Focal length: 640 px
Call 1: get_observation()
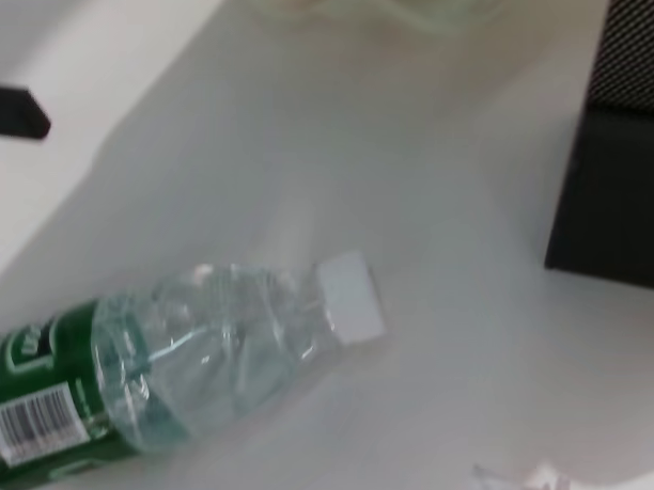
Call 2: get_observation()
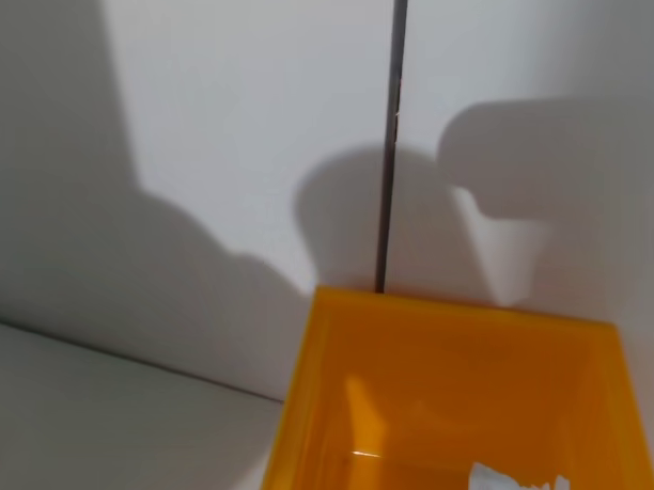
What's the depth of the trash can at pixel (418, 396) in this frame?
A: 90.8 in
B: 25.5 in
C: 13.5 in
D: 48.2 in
C
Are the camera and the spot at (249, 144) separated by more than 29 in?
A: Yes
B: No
B
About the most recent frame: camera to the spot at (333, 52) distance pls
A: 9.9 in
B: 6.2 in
A
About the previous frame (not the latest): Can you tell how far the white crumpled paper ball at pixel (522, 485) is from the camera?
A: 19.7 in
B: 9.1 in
B
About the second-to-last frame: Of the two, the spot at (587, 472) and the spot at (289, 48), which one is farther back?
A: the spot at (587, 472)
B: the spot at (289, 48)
B
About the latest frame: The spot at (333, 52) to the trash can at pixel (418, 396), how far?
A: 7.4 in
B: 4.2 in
A
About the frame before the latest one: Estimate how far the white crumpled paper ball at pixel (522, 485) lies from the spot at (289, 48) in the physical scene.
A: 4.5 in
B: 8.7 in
B
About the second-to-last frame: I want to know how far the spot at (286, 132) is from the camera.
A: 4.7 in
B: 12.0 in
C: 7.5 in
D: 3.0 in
B
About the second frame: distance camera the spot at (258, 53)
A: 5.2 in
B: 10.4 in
B
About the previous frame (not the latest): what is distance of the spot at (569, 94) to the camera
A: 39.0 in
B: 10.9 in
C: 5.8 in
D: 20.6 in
B
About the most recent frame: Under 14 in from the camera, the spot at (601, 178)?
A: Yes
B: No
A
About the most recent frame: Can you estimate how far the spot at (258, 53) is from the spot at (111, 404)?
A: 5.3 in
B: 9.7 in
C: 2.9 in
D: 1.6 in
B
